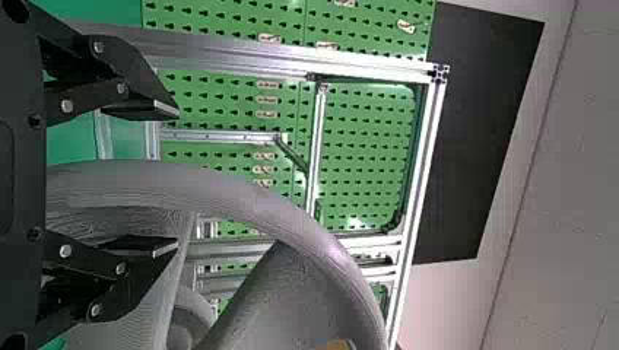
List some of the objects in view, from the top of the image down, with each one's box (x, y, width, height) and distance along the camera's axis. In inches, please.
1. green pegboard: [305, 0, 130, 60], 45.4 in
2. black panel: [415, 3, 128, 261], 54.1 in
3. aluminum profile frame: [72, 23, 378, 327], 9.8 in
4. green pegboard: [159, 70, 155, 168], 41.3 in
5. aluminum profile frame: [305, 82, 23, 134], 26.8 in
6. green pegboard: [318, 85, 97, 145], 49.0 in
7. aluminum profile frame: [93, 109, 21, 50], 23.1 in
8. aluminum profile frame: [145, 121, 16, 39], 38.9 in
9. aluminum profile frame: [159, 128, 129, 18], 39.8 in
10. gray ridged plastic object: [166, 286, 50, 64], 8.9 in

